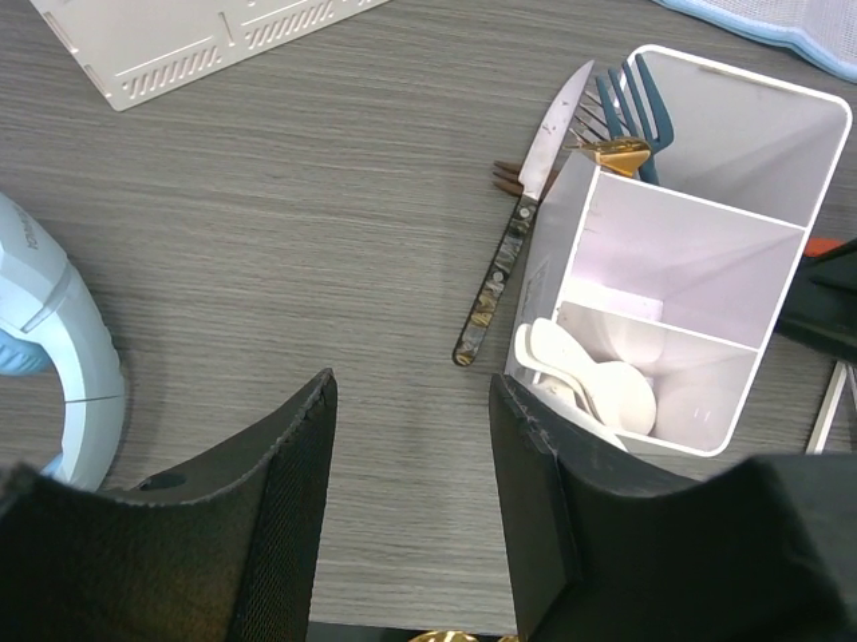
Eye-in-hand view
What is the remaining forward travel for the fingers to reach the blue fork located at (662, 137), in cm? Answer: 10.3 cm.
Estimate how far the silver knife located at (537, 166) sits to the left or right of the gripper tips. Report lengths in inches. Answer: 2.9 in right.
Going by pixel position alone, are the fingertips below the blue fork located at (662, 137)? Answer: Yes.
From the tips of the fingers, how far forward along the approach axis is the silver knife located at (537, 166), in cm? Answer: 21.2 cm.
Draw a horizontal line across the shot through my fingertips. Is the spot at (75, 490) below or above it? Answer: Below.
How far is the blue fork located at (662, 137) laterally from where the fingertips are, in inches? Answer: 3.7 in right.
